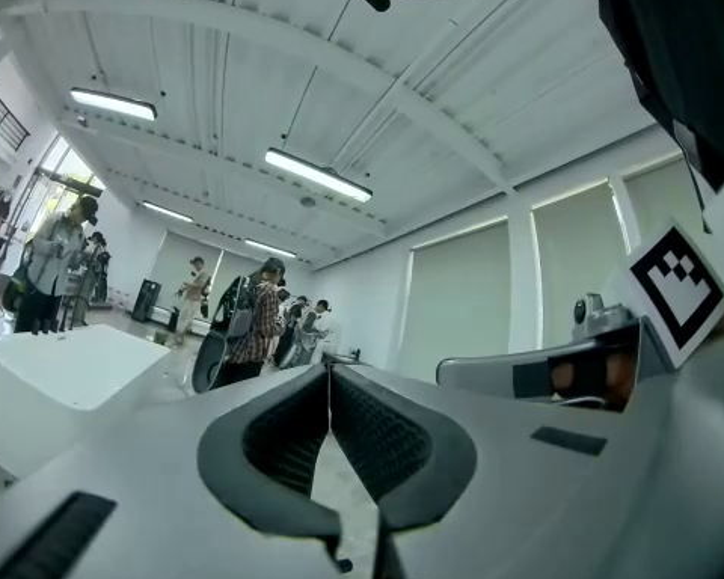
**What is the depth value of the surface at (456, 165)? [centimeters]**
210.1

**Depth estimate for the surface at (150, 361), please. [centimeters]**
124.6

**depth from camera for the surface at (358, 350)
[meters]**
3.793

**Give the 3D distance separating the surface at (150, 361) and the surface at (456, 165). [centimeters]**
323.9

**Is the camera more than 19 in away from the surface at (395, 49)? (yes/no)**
yes

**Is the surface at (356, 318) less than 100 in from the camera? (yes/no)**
no

